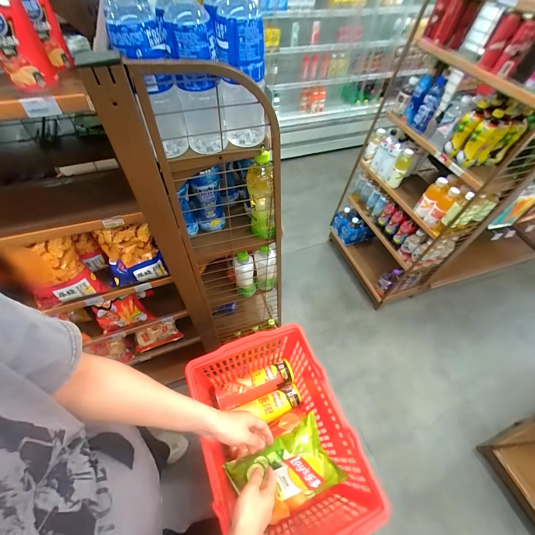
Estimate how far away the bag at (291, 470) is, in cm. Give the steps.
Edges: (232, 487), (319, 434)
True span ≈ 22.5 cm
Apparent span = √((319 − 232)² + (487 − 434)²) = 102 px
Focal length ≈ 270 px
Distance from the camera = focal length × true span ÷ apparent span = 270 × 22.5 ÷ 102 = 59.6 cm
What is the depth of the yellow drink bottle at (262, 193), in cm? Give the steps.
Edges: (262, 148), (265, 239)
True span ≈ 20.0 cm
Apparent span = √((265 − 262)² + (239 − 148)²) = 91 px
Distance from the camera = focal length × true span ÷ apparent span = 270 × 20.0 ÷ 91 = 59.3 cm
